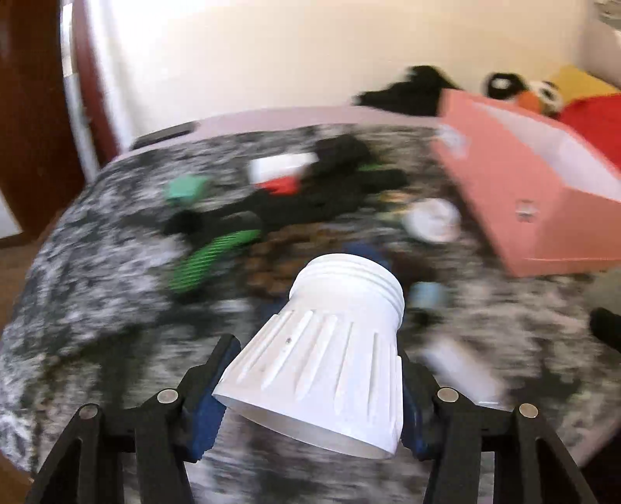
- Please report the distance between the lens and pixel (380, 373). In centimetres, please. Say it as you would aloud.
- Eight centimetres.
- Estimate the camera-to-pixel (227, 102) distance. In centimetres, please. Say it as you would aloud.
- Sixty-seven centimetres.
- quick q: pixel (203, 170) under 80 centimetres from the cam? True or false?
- True.
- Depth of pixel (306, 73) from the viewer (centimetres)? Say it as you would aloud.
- Sixty-one centimetres.
